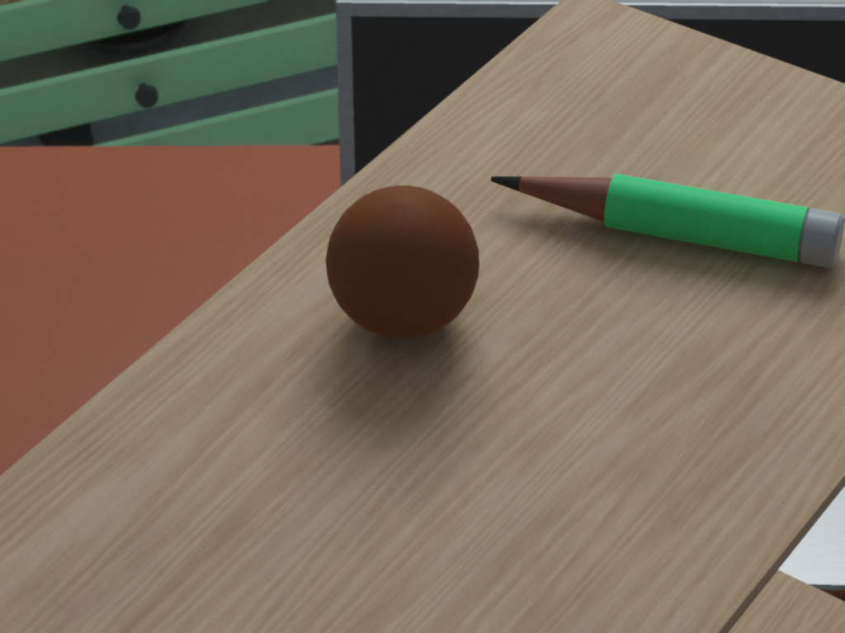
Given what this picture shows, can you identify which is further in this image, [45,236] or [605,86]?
[45,236]

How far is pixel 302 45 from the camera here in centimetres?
260.0

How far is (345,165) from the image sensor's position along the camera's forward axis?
129.2 cm

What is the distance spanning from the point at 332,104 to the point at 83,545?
82.45 inches

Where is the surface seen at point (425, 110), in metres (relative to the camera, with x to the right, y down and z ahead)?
(0.002, -0.122, 1.275)

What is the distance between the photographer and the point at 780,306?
61.5cm

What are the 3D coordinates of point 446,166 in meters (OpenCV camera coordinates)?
(0.008, -0.047, 0.670)

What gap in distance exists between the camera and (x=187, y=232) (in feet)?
4.625

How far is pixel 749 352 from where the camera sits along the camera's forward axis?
60.1cm

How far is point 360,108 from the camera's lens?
127.8 cm

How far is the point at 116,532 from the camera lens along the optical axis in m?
0.561

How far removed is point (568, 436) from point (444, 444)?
0.033 metres

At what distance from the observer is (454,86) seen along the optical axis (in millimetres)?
1268

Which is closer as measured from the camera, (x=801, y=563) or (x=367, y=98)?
(x=801, y=563)

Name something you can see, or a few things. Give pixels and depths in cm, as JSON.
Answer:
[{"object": "marker", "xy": [694, 215], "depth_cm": 62.6}]

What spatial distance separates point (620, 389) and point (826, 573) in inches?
23.46

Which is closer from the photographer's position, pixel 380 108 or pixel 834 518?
pixel 834 518

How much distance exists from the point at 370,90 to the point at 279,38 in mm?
1331
